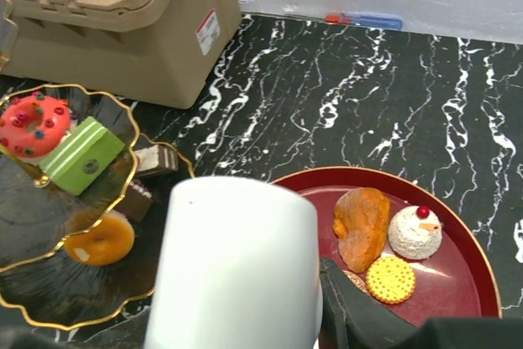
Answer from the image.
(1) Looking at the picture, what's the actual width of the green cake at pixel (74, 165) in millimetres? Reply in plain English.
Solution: About 42 millimetres, judging by the image.
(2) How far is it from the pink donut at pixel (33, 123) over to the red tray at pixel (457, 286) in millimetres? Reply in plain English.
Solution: They're about 434 millimetres apart.
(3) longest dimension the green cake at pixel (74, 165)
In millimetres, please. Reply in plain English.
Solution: Approximately 61 millimetres.
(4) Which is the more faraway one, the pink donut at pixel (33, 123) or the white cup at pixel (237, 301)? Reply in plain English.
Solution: The pink donut is the farther one.
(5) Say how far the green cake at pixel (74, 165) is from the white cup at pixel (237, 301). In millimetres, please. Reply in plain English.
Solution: Straight line: 306 millimetres.
